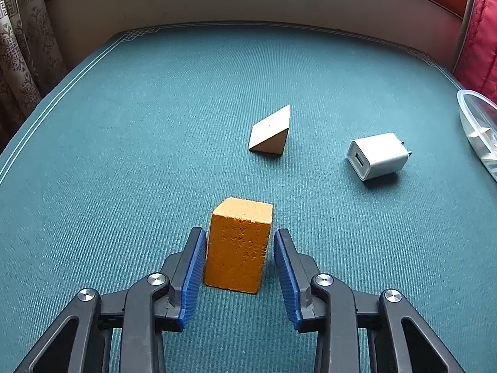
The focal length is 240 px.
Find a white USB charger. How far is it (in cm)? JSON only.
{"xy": [376, 156], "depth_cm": 15.3}
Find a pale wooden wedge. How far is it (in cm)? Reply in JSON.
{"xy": [271, 133], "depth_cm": 17.3}
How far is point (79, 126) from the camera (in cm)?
21.4
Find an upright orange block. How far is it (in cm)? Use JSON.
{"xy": [239, 244], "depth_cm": 11.6}
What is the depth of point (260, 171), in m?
0.173
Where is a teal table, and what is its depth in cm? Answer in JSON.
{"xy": [121, 142], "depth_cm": 19.5}
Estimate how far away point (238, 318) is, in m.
0.109
